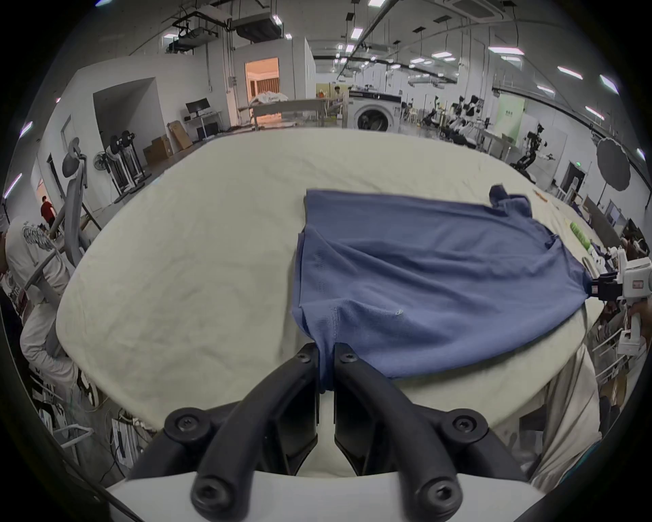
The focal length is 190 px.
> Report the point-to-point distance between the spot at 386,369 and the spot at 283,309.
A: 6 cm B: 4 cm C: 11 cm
C
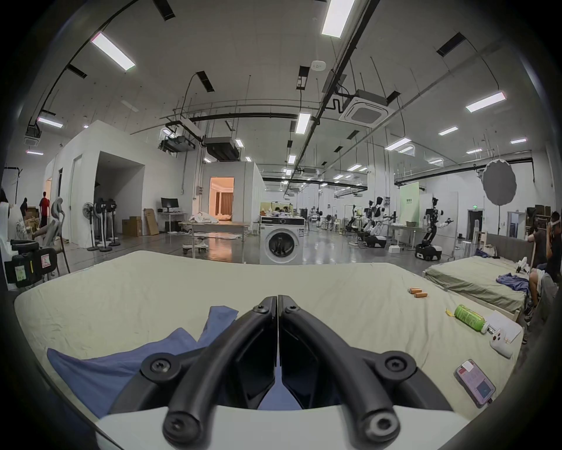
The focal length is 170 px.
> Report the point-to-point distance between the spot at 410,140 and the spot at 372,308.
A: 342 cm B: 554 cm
B
